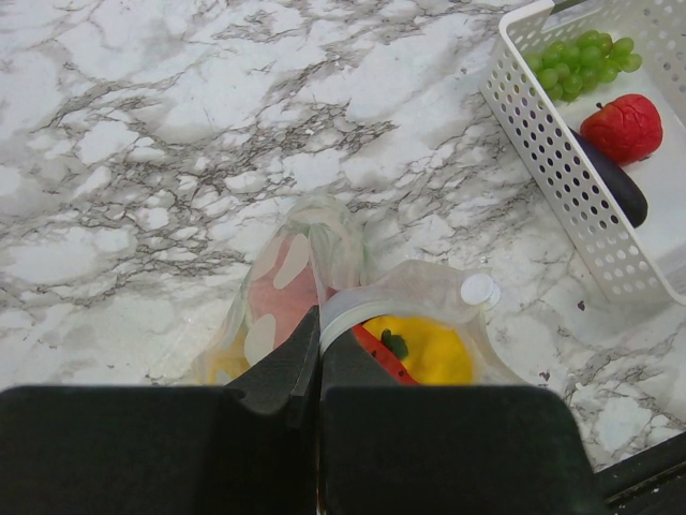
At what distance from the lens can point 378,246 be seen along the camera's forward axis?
40.8 centimetres

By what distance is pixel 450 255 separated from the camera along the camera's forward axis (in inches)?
16.14

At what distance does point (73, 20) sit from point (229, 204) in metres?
0.27

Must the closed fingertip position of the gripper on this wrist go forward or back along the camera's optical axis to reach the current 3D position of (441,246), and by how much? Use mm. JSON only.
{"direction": "forward", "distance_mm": 262}

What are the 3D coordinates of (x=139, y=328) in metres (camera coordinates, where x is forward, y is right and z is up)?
(0.375, -0.186, -0.059)

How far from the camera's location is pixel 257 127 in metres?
0.43

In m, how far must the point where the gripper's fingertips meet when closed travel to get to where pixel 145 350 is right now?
0.29

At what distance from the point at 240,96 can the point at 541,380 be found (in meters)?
0.41

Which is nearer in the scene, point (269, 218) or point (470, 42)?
point (269, 218)

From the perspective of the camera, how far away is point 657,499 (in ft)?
1.22

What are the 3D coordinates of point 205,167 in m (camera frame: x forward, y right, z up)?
(0.413, -0.139, 0.094)

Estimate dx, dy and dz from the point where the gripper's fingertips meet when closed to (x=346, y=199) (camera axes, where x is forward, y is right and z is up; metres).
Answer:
(0.267, 0.007, 0.082)

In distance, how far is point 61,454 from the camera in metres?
0.03

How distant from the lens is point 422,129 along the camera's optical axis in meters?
0.44

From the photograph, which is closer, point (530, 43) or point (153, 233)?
point (153, 233)

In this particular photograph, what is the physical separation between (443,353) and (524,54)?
0.36 metres

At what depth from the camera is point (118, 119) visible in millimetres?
419

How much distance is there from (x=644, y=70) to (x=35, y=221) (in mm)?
659

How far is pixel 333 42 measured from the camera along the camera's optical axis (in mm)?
456

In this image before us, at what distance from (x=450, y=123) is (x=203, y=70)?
0.27 m

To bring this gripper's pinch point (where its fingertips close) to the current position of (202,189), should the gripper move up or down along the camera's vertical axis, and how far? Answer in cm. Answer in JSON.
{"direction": "up", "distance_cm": 9.0}

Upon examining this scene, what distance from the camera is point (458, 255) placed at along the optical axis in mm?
411

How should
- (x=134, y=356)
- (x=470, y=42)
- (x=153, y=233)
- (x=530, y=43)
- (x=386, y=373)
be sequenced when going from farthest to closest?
(x=470, y=42), (x=530, y=43), (x=153, y=233), (x=134, y=356), (x=386, y=373)

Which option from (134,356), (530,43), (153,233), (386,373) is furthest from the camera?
(530,43)

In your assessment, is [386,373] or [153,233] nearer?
[386,373]

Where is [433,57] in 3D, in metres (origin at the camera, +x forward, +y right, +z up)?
(0.460, 0.096, 0.226)

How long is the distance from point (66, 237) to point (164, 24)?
24.9 cm
